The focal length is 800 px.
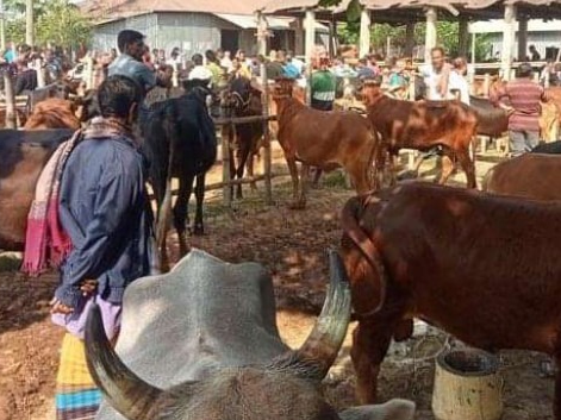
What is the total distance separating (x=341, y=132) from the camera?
11081 mm

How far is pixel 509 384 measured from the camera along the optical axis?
562 centimetres

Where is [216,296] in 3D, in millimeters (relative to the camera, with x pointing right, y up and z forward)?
(-280, -380, 3507)

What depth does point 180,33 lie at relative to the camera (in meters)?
38.7

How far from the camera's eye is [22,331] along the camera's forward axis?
260 inches

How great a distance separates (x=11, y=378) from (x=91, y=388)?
209 cm

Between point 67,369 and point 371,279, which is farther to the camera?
point 371,279

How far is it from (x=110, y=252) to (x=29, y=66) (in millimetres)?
16927

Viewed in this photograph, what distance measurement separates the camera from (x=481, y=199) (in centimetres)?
474

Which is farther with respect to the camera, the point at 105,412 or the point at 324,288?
the point at 324,288

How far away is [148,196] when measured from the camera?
3994mm

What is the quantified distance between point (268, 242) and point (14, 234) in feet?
12.1

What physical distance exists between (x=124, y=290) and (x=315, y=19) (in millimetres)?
24059

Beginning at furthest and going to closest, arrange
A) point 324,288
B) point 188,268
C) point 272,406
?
point 324,288
point 188,268
point 272,406

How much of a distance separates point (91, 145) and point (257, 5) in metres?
39.5

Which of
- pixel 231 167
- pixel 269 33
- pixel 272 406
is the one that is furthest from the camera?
pixel 269 33

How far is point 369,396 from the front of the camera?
4.99 m

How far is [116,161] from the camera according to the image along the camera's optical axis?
3.76 m

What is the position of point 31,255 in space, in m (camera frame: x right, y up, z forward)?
(-1.34, -0.24, 4.39)

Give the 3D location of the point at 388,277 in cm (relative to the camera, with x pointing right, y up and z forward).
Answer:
(65, -41, 474)

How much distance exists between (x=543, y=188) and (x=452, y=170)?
7.03 metres

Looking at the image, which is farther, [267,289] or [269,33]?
[269,33]

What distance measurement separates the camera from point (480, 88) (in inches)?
771
